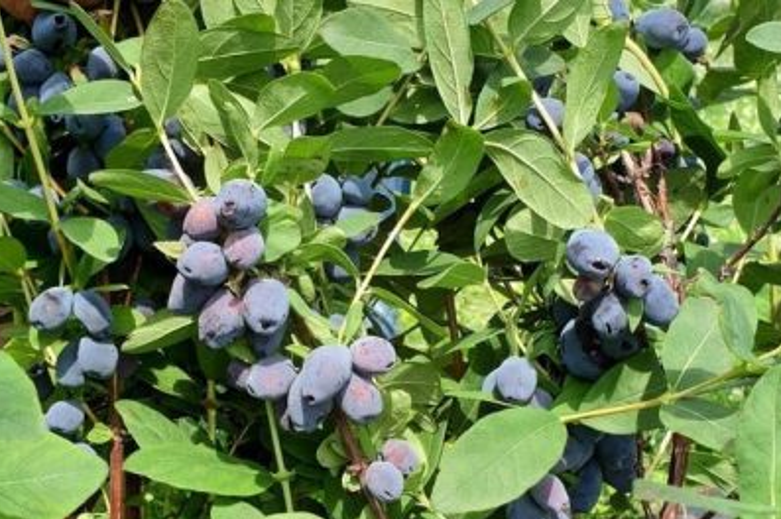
Seen from the camera, the blueberry cluster at (608, 303) lies at a depth of 23.3 inches.
The blueberry cluster at (608, 303) lies at a distance from the large green leaf at (778, 449) of about 3.3 inches.
From where the picture was taken, the spot at pixel (355, 400) is about 23.0 inches away.
